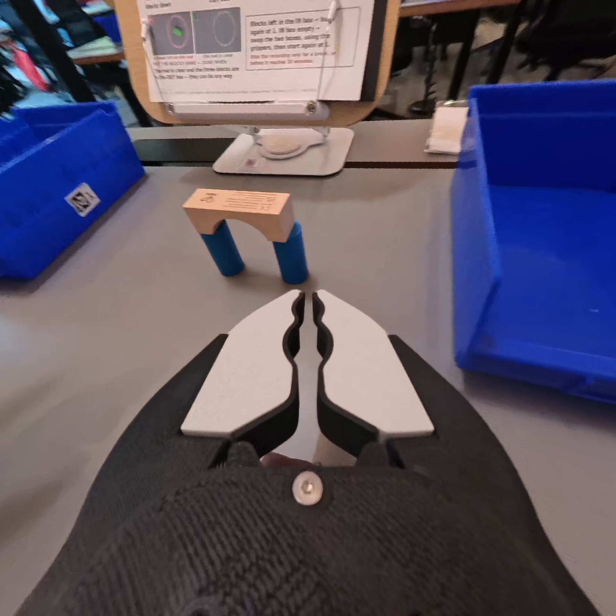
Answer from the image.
**Question:** Depth estimate for point [60, 544], please. Give it in m. Leave out the unit.
**Answer:** 0.17

**Question:** Is the grey counter at [100, 316] more than 0.14 meters from where the picture was taken?
**Answer:** Yes.

**Question:** Where along the depth axis is the sign stand at [283, 151], counting from the camera? Give it in m. Leave out the unit.
**Answer:** 0.44

**Question:** How much distance separates the camera from point [10, 120]? Give it in m. Leave out the unit.
**Answer:** 0.43

**Question:** please estimate depth for point [1, 91]
Give it in m. Leave out the unit.
**Answer:** 2.26

